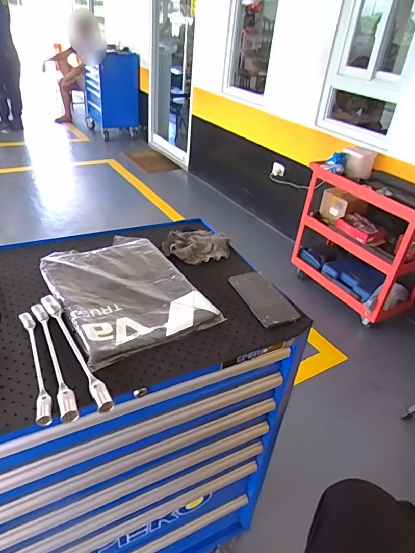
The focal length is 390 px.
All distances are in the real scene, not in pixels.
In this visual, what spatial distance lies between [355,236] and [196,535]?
1.70 metres

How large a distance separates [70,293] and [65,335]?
10.2 cm

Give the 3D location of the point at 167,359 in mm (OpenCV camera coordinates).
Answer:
(-63, 131, 618)

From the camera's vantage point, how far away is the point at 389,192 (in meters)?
2.02

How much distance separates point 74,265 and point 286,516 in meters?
1.70

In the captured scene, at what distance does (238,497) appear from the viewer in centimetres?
103.4

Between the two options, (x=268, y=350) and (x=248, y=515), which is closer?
(x=268, y=350)

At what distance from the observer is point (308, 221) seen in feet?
8.16

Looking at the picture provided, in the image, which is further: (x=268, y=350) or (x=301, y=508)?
(x=301, y=508)

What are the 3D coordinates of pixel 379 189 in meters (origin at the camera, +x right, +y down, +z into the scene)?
(0.920, -0.468, 2.090)

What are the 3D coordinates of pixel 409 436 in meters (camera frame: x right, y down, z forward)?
(0.875, 0.696, 1.696)

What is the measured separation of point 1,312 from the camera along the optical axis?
67.1 centimetres

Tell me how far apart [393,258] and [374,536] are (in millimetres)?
1711

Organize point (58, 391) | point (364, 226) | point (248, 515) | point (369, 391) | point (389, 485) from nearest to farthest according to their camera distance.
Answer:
1. point (58, 391)
2. point (248, 515)
3. point (389, 485)
4. point (369, 391)
5. point (364, 226)

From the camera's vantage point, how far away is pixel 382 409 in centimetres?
176.2

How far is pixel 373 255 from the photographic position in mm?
2090

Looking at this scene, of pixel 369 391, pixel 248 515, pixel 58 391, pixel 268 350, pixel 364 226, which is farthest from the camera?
pixel 364 226

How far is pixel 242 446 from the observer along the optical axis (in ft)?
2.96

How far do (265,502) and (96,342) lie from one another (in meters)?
1.63

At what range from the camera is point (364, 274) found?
7.311ft

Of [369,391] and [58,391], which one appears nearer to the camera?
[58,391]

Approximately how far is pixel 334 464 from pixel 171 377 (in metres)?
1.56

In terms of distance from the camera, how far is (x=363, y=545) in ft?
1.75
